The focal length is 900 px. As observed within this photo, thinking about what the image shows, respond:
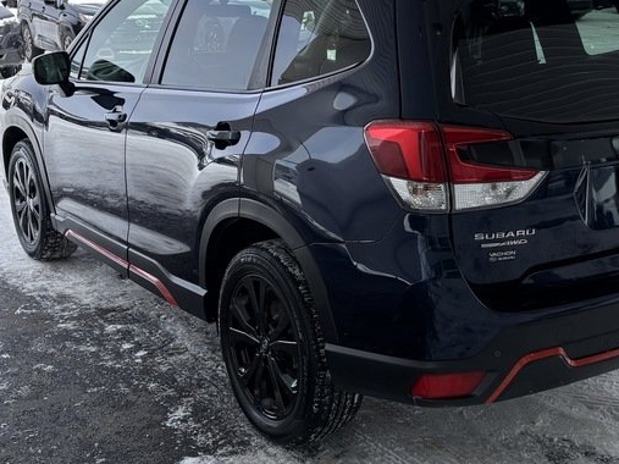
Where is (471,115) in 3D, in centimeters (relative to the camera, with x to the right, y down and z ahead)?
(49, -35, 265)

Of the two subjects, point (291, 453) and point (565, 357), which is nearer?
point (565, 357)

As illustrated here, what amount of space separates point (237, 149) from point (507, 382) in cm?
129

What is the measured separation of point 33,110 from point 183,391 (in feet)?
7.18

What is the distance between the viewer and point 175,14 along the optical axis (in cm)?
406

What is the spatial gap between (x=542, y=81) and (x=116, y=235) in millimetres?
2345

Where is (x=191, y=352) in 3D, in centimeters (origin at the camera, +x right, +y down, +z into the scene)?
(-55, 56, 436)

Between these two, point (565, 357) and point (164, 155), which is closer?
point (565, 357)

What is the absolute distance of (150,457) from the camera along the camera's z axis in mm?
3450

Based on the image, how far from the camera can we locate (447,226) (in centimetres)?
264

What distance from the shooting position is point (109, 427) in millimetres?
3682

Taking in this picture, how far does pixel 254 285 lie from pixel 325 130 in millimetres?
744

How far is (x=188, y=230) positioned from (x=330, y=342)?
3.17 ft

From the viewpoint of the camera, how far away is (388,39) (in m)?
2.81

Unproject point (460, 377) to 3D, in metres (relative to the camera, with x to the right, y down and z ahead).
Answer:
(0.46, 0.44, 2.75)

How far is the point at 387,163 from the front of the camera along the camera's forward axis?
8.83 feet

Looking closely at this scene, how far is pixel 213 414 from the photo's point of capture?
3753mm

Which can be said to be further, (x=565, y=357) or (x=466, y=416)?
(x=466, y=416)

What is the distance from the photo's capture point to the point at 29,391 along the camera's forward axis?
4.03 metres

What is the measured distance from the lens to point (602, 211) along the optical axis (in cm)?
281

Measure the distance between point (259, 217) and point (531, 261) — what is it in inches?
38.9

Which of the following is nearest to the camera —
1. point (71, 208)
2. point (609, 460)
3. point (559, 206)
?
point (559, 206)

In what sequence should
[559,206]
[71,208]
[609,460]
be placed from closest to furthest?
[559,206] < [609,460] < [71,208]
